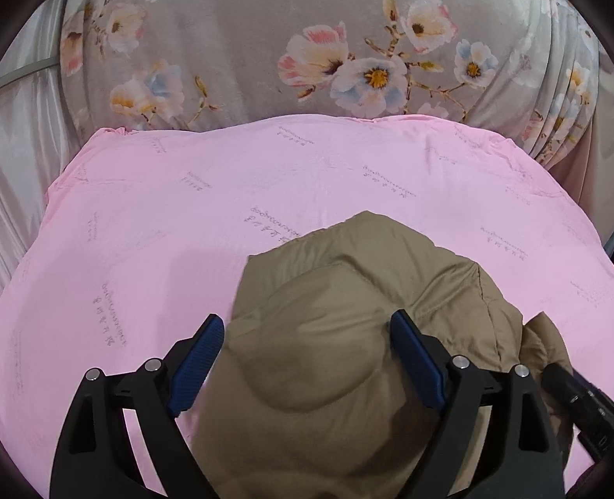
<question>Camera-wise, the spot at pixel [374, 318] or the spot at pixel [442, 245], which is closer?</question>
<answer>spot at pixel [374, 318]</answer>
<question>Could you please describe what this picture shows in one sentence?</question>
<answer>A black gripper with blue pads is positioned over a crumpled olive-tan fabric item lying on a pink covered surface, with a floral cloth behind it.</answer>
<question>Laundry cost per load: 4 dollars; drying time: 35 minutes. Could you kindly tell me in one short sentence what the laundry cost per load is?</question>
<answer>The laundry cost is 4 dollars per load.</answer>
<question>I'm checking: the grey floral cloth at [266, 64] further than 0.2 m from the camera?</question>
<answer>yes</answer>
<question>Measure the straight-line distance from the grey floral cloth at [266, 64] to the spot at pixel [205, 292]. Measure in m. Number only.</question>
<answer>0.550</answer>
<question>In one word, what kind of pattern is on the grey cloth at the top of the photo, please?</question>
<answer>Floral</answer>
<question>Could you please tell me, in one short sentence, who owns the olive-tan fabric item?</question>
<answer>I'm afraid the photo can't tell us who owns it.</answer>
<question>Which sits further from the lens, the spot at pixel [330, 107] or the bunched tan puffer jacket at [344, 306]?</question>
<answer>spot at pixel [330, 107]</answer>
